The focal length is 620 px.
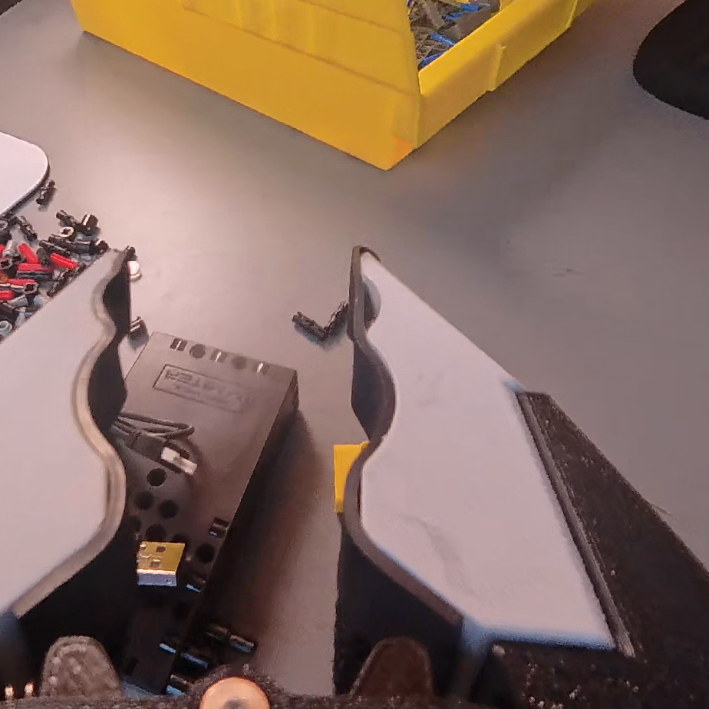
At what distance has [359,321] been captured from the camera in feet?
0.42

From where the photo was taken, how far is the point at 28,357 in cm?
9.2

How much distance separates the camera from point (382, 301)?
12.0cm

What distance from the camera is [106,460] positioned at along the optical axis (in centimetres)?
7.8

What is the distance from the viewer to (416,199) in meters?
0.30

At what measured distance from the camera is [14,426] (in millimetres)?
80

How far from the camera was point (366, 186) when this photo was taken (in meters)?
0.31

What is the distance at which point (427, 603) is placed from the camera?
70mm

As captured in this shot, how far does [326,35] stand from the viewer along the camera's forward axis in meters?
0.27
